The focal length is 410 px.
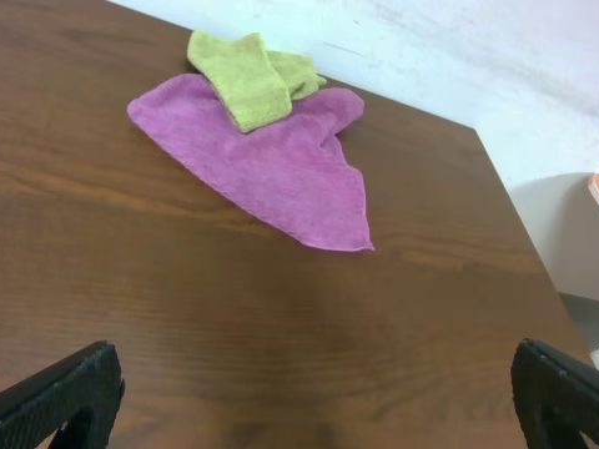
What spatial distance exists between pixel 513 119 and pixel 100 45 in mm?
701

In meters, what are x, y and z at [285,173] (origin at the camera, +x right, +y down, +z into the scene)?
(-0.017, -0.060, 0.480)

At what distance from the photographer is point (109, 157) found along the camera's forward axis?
403 millimetres

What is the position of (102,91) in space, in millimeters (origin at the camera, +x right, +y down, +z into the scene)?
(-218, -148, 452)

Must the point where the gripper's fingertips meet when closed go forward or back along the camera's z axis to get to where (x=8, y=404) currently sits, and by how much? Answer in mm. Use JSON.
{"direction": "back", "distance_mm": 26}

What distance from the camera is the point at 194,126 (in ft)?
1.488

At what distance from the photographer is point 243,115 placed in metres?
0.470

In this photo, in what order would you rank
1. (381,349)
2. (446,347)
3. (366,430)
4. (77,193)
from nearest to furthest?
(366,430)
(77,193)
(381,349)
(446,347)

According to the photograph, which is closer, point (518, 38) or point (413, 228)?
point (413, 228)

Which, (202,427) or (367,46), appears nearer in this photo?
(202,427)

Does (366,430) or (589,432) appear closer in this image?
(589,432)

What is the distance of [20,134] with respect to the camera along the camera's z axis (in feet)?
1.240

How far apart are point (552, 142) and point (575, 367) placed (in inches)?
34.75

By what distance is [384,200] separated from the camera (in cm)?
53.8

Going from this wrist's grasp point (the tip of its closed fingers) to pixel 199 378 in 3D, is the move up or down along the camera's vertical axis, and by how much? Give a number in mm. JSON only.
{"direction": "down", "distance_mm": 85}

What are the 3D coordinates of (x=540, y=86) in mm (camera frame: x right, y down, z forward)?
(430, -245, 703)

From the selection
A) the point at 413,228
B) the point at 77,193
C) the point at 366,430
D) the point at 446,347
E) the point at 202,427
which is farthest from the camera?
the point at 413,228

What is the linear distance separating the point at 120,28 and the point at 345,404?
52.7cm

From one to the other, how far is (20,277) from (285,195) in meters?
0.256

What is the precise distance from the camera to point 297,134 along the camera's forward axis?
20.12 inches

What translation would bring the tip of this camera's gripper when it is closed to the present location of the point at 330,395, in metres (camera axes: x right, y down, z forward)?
(0.024, 0.113, 0.253)

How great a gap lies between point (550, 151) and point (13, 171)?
0.906 metres

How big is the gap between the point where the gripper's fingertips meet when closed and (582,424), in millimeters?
54

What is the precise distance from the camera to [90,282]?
0.325 m

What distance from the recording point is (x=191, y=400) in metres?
0.304

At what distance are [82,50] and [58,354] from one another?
14.22 inches

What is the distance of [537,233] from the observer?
1.031 m
